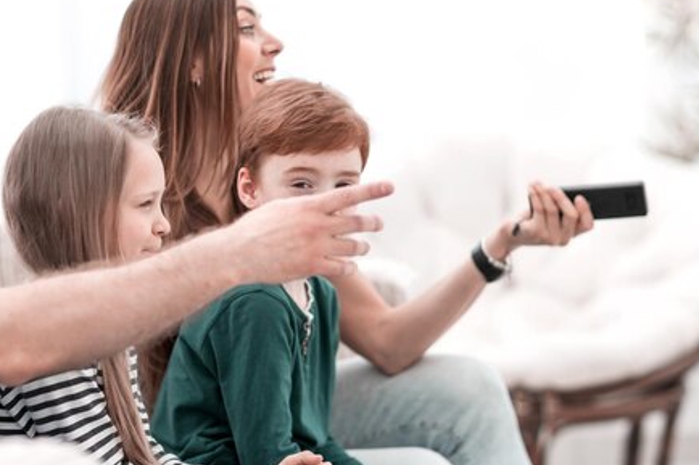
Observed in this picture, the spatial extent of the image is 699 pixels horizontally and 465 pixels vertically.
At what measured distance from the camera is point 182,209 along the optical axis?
2.00 m

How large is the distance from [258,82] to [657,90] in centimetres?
294

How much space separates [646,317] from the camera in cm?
372

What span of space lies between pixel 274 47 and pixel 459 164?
2084 mm

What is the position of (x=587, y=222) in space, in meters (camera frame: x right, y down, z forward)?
(0.31, -0.01, 2.09)

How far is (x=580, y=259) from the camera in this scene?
4089 millimetres

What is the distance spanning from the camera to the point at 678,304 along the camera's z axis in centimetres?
376

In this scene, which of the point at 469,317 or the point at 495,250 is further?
the point at 469,317

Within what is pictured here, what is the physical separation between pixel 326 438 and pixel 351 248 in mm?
625

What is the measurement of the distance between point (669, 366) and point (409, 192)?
83 cm

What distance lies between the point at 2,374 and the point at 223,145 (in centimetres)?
77

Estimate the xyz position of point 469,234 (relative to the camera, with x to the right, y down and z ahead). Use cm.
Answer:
(31, 0, 415)

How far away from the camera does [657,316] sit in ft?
12.2

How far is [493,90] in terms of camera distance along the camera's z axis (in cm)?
479

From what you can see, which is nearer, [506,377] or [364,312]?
[364,312]

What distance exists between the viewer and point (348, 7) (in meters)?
4.72

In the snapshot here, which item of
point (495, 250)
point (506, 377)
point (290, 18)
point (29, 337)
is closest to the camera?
point (29, 337)

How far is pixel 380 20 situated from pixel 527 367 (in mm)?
1526

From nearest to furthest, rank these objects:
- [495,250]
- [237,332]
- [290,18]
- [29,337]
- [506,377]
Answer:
[29,337]
[237,332]
[495,250]
[506,377]
[290,18]

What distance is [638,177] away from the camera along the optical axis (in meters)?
4.06

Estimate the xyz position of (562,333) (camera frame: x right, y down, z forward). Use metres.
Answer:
(0.49, 0.23, 3.71)

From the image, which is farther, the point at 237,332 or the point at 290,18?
the point at 290,18

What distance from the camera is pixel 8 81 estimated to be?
4.27m
